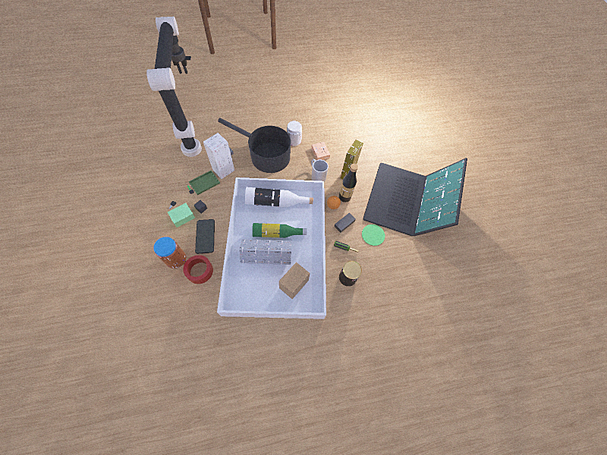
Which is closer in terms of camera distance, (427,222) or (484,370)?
(484,370)

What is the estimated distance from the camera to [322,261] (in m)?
1.255

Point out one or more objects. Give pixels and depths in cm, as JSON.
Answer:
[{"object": "box", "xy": [180, 214], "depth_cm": 133.8}, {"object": "bottle", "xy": [275, 230], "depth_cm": 130.4}]

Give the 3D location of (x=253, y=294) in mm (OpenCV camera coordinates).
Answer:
(-202, 268, 1235)

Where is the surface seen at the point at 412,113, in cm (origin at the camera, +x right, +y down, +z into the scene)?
(61.2, -64.2, 173.7)

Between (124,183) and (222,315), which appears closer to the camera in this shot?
(222,315)

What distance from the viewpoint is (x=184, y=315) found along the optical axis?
1189 millimetres

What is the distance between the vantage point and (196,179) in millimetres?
1462

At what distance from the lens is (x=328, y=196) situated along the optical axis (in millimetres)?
1463

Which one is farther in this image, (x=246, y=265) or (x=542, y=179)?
(x=542, y=179)

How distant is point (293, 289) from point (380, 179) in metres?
0.717

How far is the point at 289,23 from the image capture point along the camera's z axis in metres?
2.061

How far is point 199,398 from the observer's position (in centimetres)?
106.9

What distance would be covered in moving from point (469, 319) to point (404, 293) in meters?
0.270

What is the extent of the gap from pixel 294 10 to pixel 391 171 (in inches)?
56.57

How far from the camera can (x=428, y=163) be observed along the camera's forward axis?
1582mm

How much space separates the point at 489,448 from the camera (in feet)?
3.423

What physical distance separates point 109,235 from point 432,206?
140.8cm
